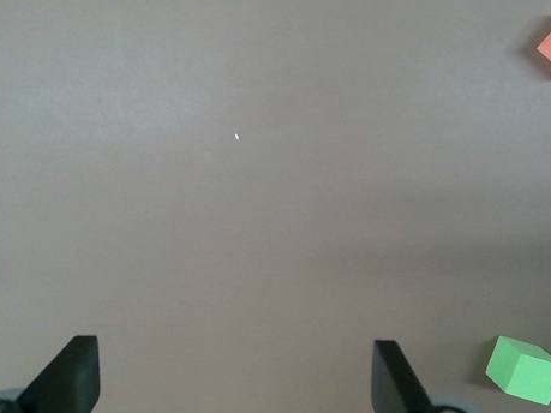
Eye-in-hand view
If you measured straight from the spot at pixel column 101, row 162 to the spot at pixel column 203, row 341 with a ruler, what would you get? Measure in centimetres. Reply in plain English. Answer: The segment joining the spot at pixel column 101, row 162 and the spot at pixel column 203, row 341 has a length of 29.3 centimetres.
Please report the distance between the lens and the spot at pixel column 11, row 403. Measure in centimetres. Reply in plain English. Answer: The depth of the spot at pixel column 11, row 403 is 10.7 centimetres.
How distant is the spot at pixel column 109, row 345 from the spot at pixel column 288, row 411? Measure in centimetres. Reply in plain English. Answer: In the real scene, the spot at pixel column 288, row 411 and the spot at pixel column 109, row 345 are separated by 27.8 centimetres, point to point.
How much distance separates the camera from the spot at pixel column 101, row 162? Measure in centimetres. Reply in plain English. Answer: Looking through the camera, the spot at pixel column 101, row 162 is about 63.8 centimetres away.
